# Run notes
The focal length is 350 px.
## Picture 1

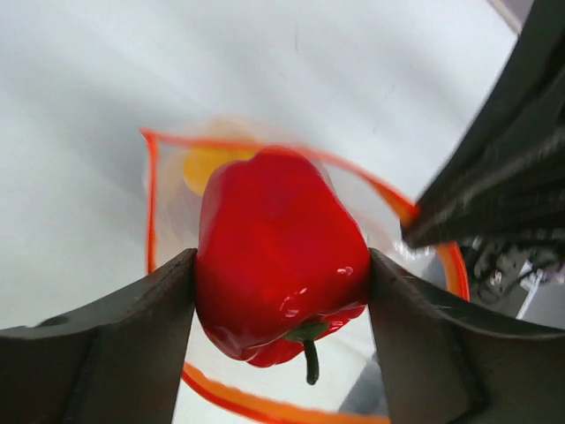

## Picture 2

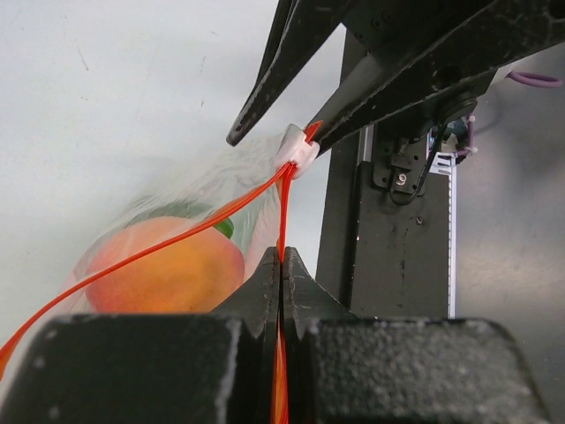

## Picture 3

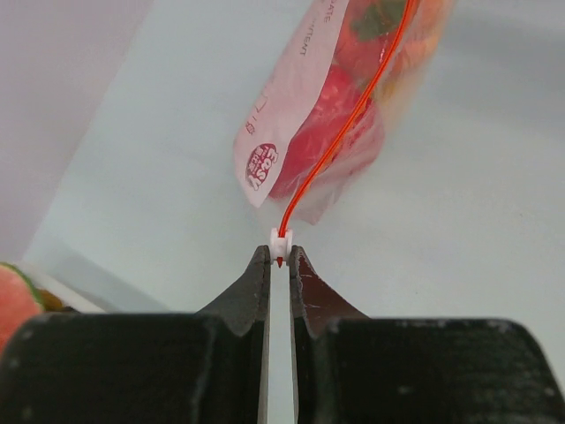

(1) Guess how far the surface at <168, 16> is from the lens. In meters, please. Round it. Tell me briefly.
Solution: About 0.51 m.
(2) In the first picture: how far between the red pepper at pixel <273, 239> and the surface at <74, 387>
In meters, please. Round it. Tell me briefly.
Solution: Close to 0.08 m.
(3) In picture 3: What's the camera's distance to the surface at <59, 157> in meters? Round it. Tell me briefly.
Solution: About 0.48 m from the camera.
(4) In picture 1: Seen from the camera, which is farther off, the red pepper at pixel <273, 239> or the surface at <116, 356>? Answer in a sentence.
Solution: That would be the red pepper at pixel <273, 239>.
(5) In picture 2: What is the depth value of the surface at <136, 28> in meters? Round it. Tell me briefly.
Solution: Maybe 0.42 m.
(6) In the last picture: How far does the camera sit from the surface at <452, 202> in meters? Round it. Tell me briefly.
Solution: About 0.36 m from the camera.
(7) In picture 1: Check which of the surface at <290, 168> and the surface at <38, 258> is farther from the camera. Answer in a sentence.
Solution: My answer is the surface at <38, 258>.
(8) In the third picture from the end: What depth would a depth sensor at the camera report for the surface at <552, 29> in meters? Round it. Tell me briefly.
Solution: 0.11 m from the camera.
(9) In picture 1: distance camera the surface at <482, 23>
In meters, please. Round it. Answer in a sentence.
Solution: The surface at <482, 23> sits about 0.48 m away.
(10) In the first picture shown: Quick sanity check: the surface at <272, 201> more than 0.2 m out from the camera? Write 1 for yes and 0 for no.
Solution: 0
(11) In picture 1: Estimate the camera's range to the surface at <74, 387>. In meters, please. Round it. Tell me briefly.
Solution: Roughly 0.06 m from the viewpoint.
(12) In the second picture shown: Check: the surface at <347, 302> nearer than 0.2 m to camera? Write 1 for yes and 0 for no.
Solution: 0
